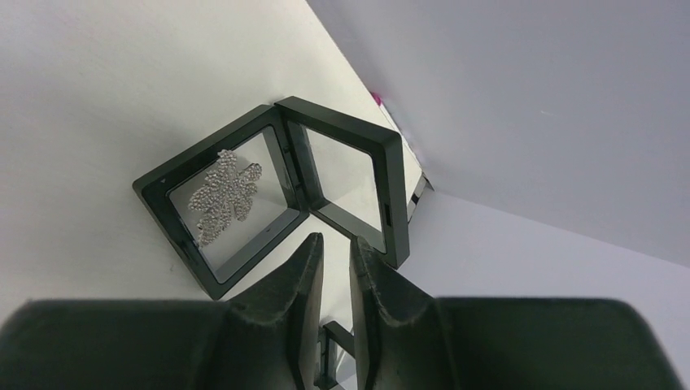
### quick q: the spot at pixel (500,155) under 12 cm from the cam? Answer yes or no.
No.

